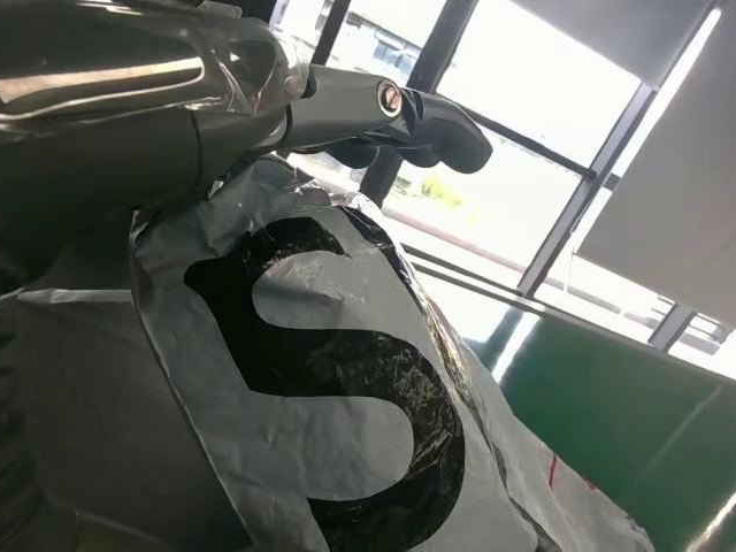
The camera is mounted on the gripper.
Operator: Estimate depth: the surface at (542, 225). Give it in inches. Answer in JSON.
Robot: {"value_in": 156.0}
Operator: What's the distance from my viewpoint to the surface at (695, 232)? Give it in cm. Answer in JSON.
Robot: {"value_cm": 390.3}
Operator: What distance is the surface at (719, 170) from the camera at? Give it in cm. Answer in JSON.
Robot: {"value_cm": 376.3}
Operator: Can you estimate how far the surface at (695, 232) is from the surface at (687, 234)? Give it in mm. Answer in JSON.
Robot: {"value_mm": 72}
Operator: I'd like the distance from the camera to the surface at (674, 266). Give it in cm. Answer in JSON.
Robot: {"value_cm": 396.2}
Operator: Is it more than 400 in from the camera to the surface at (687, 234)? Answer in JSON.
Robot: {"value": false}
